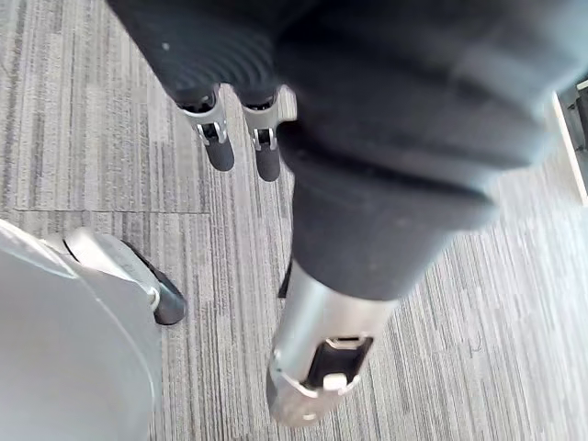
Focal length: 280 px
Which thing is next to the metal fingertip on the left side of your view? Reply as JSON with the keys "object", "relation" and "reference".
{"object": "pale translucent object", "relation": "next to", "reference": "metal fingertip on the left"}
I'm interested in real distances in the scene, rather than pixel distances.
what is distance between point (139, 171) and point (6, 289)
Approximately 43.1 centimetres
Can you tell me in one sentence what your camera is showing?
Black and silver robotic fingers are seen close up above a grey striped carpet, with a pale translucent object at the lower left.
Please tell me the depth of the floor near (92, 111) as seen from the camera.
Approximately 51.1 centimetres
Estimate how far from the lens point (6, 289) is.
Approximately 15.4 centimetres
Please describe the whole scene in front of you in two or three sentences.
The view looks down past a robotic hand with dark ribbed sleeves and silver, black-tipped fingers. Below it is a carpet with streaky grey lines, and a smooth, pale, translucent object fills the lower-left corner next to another metal fingertip.
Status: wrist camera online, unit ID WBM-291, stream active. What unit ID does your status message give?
WBM-291
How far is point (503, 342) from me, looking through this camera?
Approximately 117.0 centimetres
